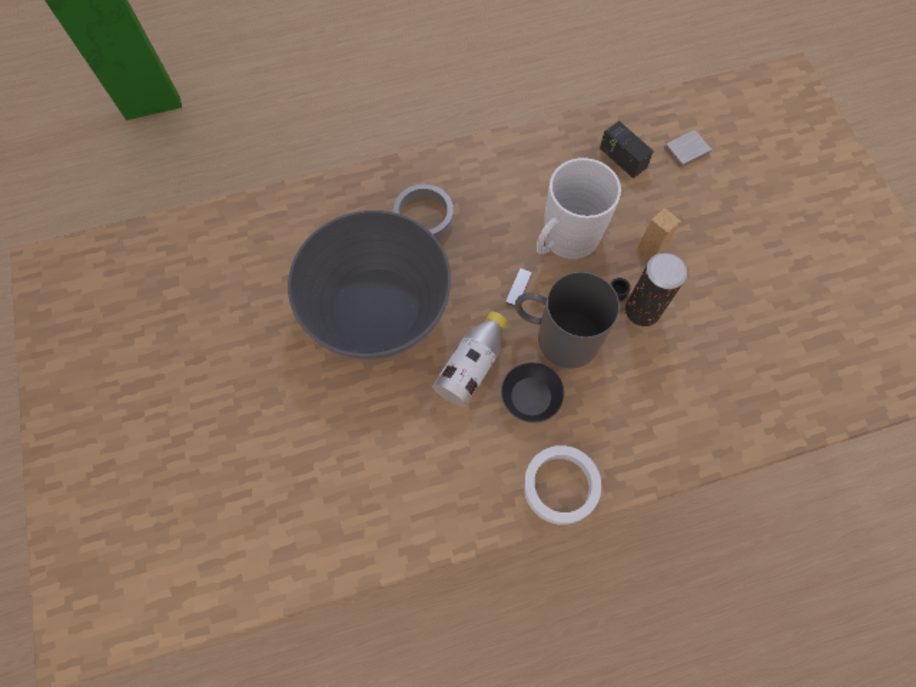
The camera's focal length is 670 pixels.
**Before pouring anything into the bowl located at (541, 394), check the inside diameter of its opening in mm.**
85 mm

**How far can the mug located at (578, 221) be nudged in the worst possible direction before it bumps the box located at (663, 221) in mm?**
54 mm

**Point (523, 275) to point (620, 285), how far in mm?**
147 mm

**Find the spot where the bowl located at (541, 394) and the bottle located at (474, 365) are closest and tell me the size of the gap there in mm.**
25 mm

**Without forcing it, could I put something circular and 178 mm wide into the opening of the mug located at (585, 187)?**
No

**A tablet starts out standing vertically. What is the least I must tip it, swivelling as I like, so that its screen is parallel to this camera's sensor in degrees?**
68°

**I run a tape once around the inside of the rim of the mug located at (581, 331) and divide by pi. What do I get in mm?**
92 mm

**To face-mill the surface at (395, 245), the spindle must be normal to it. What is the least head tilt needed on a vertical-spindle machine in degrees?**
57°

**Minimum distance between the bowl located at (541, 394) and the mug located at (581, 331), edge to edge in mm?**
16 mm

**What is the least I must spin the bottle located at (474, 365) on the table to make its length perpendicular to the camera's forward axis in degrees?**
59°

